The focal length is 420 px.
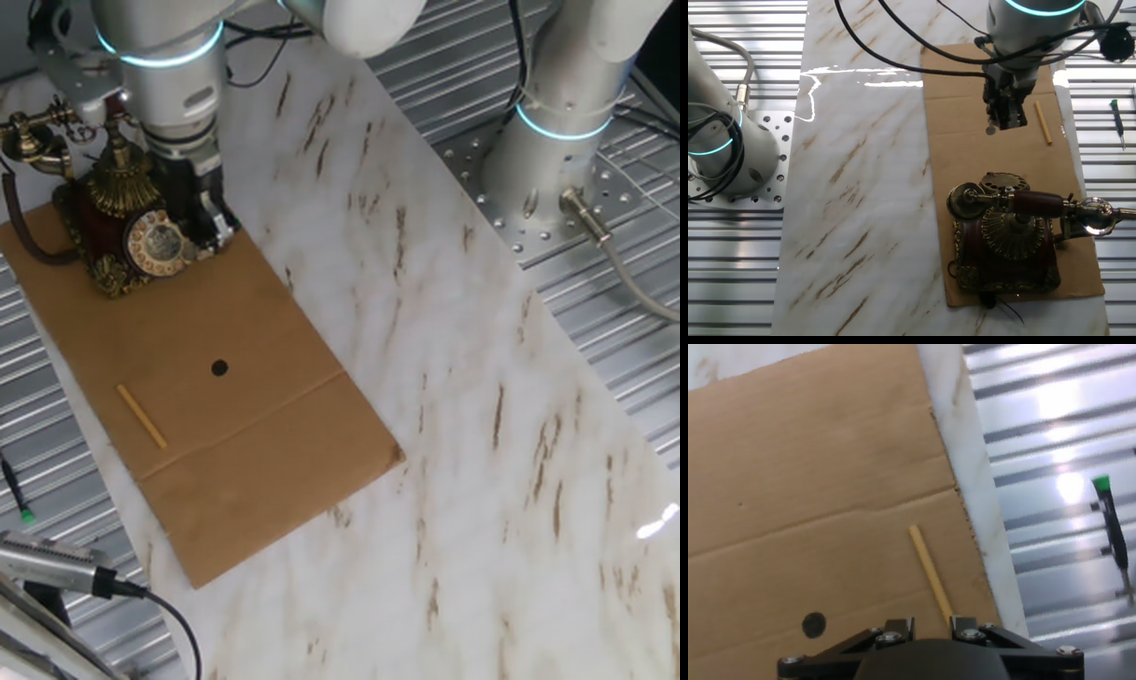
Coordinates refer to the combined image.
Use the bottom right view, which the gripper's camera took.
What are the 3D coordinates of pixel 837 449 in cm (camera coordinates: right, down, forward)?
(-6.5, -5.4, 37.3)

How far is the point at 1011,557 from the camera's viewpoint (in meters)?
0.37

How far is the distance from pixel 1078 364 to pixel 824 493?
25.2 cm

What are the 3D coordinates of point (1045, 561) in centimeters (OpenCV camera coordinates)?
(11.9, 4.4, 37.2)

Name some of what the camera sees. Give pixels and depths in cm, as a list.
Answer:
- thin tan wooden stick (930, 576): 36.8 cm
- green-tipped screwdriver (1112, 526): 36.2 cm

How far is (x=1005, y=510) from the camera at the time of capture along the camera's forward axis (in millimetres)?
374

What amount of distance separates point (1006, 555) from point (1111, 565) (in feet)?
0.31

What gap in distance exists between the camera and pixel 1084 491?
36.9 cm

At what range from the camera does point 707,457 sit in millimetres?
382

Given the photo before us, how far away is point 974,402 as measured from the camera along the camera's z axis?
0.37 meters

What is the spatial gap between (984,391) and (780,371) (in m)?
0.18

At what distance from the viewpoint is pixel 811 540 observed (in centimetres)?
37.7

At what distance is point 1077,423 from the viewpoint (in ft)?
1.21

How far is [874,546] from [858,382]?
0.14 meters

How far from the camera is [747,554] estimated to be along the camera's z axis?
1.252 feet
